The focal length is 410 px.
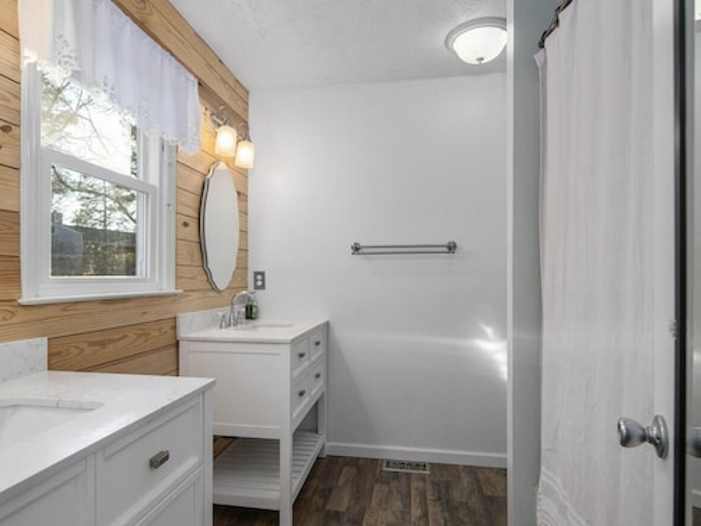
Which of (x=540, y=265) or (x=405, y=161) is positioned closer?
(x=540, y=265)

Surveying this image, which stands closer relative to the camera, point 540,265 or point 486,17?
point 540,265

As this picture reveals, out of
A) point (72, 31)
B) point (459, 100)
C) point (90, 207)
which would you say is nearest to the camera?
point (72, 31)

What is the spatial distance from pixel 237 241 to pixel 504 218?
1614mm

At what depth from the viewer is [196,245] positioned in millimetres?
2080

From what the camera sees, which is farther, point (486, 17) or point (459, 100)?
point (459, 100)

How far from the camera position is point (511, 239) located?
4.91ft

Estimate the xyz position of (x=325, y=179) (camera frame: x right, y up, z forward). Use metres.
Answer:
(-0.17, 0.53, 2.63)

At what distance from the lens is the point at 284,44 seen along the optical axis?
7.17 feet

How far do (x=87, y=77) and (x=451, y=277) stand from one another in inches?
79.8

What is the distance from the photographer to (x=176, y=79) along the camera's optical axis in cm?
182

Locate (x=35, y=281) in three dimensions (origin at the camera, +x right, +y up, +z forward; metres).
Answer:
(-0.95, -0.06, 1.18)

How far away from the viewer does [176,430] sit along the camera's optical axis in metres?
1.02

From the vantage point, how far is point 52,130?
130 cm

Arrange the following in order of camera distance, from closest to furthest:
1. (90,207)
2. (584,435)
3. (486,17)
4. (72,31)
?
(584,435) → (72,31) → (90,207) → (486,17)

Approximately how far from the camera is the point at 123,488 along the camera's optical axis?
0.83 metres

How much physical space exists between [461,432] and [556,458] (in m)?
1.38

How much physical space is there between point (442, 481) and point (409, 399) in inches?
18.9

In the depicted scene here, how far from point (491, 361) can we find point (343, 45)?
78.0 inches

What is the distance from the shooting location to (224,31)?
6.75ft

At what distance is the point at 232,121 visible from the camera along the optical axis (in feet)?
8.07

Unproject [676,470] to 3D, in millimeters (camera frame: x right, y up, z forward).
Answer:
(508, -326, 656)

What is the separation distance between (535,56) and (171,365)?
1.90 m
